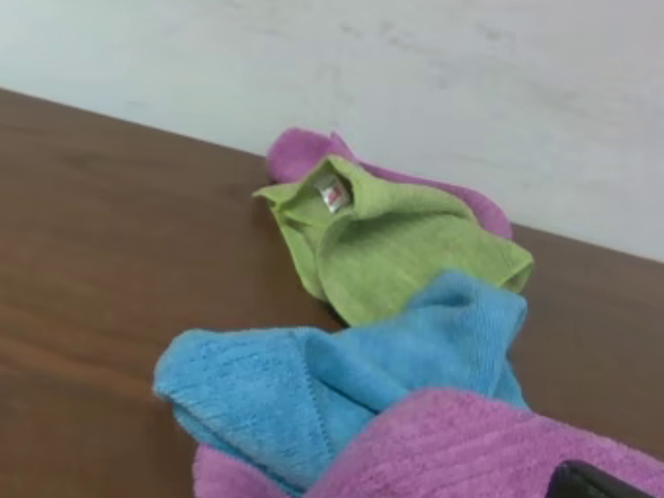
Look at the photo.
1. Say the depth of the surface at (204, 137). Answer in cm. A rough figure will do.
62 cm
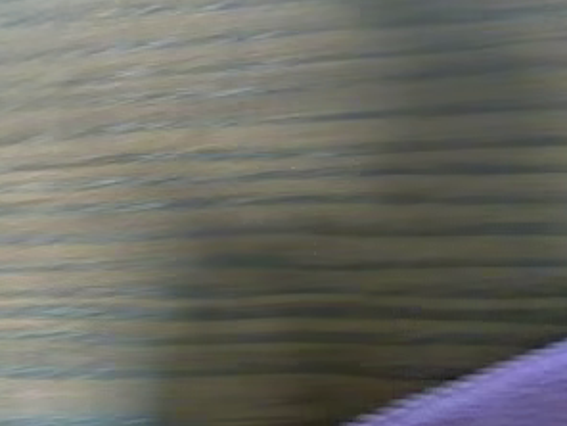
2. Say the depth of the surface at (481, 300). Answer in cm. A rough figure will do.
11 cm
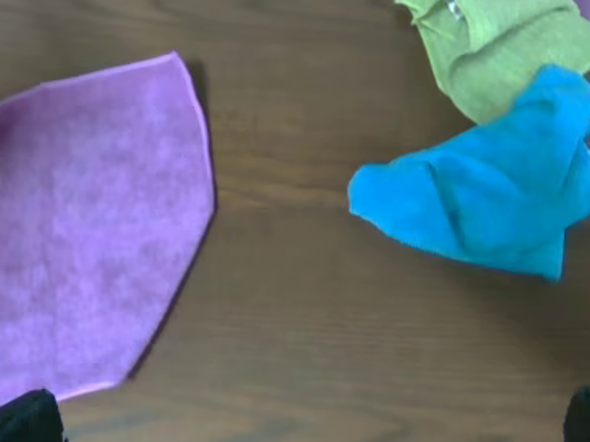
3. Say the depth of the surface at (36, 256). Answer in cm. A rough figure will do.
45 cm
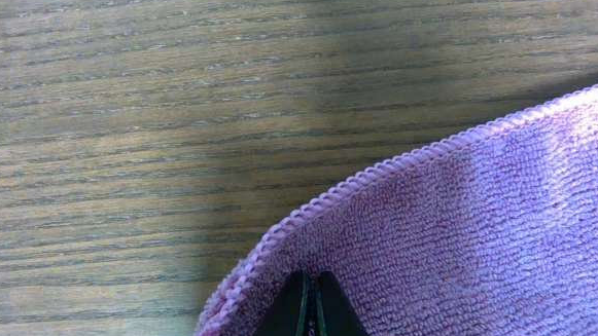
4. Say the depth of the surface at (347, 219). Answer in cm. A rough figure will do.
10 cm
